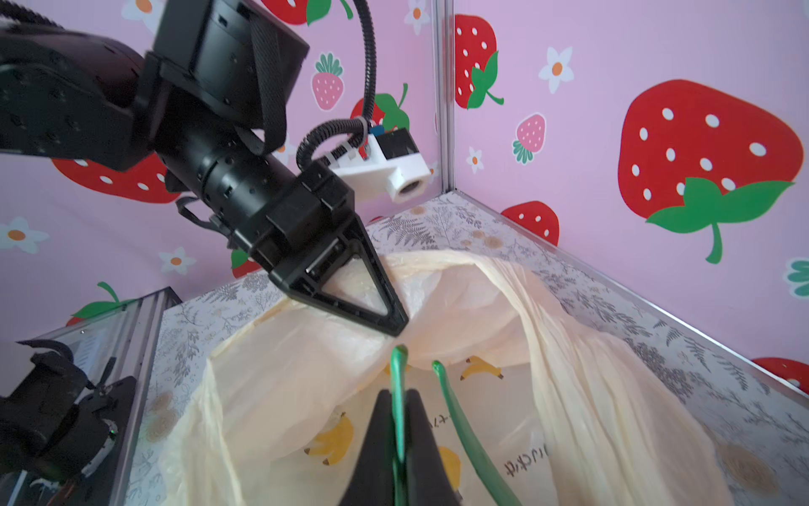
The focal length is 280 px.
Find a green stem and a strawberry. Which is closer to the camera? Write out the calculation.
Green stem: pixel (714, 257), depth ≈ 36.7 cm
Strawberry: pixel (476, 41), depth ≈ 58.6 cm
Compare the depths: 36.7 < 58.6
Closer to the camera: green stem
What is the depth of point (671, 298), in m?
0.426
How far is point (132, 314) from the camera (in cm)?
56.5
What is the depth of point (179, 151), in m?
0.184
